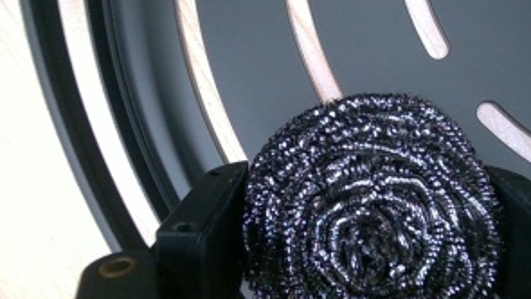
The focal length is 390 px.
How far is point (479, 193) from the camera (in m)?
0.072
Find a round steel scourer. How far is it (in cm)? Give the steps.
Position in the image: (373, 206)
Endpoints: (243, 229), (495, 229)
Size in pixels = 495 − 243 = 252 px
Actual size ≈ 4.8 cm
Distance from the camera = focal length × actual size ÷ size in pixels = 390 × 4.8 ÷ 252 = 7.4 cm
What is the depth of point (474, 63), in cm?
13.4
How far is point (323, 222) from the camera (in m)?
0.071
